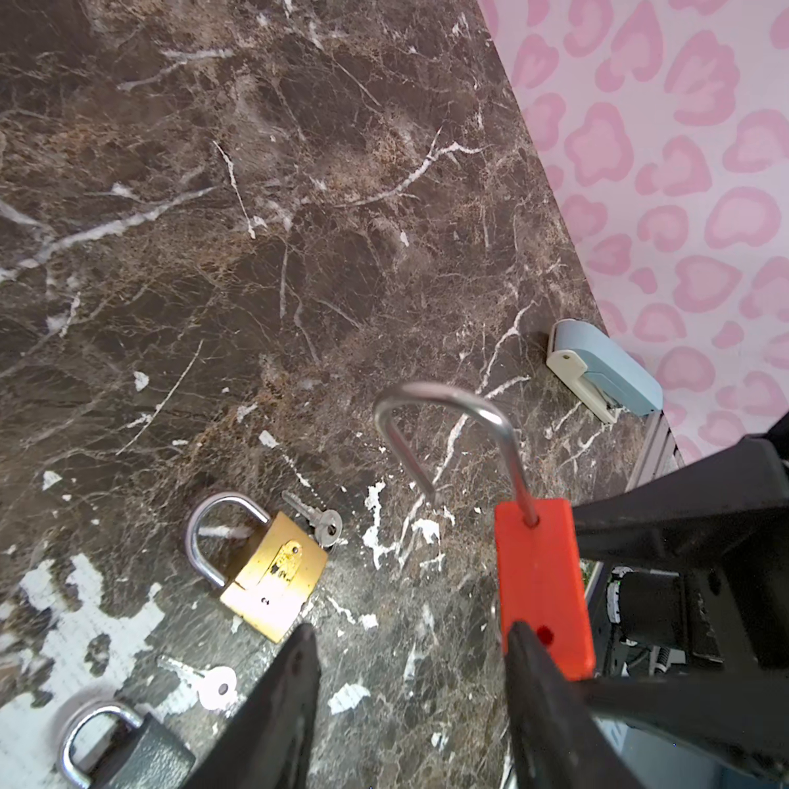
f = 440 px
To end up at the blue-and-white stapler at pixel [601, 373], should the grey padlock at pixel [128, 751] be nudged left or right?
right
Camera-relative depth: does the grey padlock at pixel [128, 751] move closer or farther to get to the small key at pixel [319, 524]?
farther
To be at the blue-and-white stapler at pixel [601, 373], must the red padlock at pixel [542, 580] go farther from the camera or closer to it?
farther
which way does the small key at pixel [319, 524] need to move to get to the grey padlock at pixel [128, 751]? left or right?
left
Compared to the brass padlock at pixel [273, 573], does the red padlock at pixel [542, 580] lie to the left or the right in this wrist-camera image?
right
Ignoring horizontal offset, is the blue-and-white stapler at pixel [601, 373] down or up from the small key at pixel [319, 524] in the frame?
up
